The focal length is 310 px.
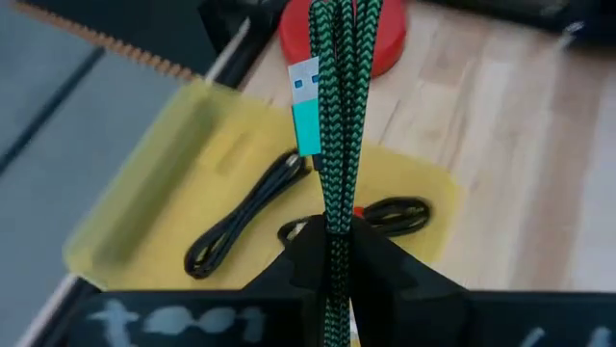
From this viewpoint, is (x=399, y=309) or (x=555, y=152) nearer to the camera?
(x=399, y=309)

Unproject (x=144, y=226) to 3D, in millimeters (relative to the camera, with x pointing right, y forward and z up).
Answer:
(-159, 298, -47)

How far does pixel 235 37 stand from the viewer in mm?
367

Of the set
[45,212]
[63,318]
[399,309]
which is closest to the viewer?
[399,309]

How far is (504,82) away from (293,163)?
9.41 inches

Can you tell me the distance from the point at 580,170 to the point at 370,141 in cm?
19.2

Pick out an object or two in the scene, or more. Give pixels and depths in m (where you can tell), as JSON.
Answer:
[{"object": "green-and-black braided cable", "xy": [339, 125]}, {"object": "yellow bin", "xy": [144, 193], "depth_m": 0.289}]

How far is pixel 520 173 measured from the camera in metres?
0.286

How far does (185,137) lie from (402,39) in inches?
9.99

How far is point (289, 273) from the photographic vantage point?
0.216ft

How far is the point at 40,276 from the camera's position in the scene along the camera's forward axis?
3.866ft

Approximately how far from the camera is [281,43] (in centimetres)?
35.2

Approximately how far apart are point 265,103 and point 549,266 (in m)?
0.307

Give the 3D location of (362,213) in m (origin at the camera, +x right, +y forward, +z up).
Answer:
(0.044, 0.263, -0.031)

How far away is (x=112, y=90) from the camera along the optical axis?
149.4cm

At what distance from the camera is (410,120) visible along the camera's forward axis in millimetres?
320

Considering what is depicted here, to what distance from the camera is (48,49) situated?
166.1 centimetres

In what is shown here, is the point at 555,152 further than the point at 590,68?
No
